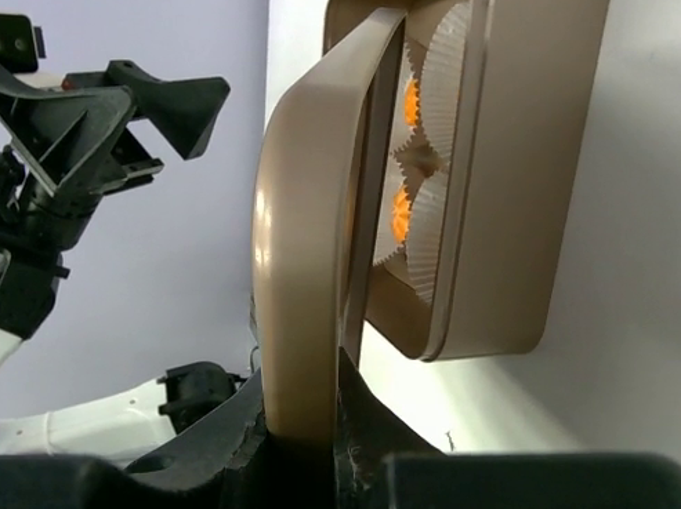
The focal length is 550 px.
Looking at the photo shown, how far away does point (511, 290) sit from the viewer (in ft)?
0.79

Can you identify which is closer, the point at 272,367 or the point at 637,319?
the point at 272,367

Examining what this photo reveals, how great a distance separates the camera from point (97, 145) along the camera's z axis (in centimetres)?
33.7

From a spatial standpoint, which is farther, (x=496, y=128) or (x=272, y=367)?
(x=496, y=128)

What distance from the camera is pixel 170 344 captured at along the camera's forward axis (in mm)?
891

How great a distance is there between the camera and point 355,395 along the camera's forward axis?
104 millimetres

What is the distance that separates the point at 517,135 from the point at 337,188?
0.16 metres

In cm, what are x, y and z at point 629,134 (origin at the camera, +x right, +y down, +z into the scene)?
(10.7, -4.5, 20.6)

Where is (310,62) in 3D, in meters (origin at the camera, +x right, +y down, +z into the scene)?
(-0.033, -0.205, 0.595)

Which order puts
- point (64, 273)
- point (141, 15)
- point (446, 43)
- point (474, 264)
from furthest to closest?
1. point (141, 15)
2. point (64, 273)
3. point (446, 43)
4. point (474, 264)

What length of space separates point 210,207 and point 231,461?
0.80m

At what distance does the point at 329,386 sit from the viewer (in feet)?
0.29

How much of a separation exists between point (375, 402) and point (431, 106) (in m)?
0.23

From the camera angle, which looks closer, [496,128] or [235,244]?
[496,128]

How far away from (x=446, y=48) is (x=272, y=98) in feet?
1.65

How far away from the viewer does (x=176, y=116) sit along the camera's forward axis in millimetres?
426

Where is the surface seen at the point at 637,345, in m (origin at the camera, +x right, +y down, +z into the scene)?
(0.110, 0.034, 0.201)

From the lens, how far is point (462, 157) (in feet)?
0.71

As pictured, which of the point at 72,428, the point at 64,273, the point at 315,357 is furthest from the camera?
the point at 72,428

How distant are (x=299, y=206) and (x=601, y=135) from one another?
0.18 metres

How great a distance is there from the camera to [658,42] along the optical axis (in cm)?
19.5

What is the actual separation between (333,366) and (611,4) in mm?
201

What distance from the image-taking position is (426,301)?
1.013 feet
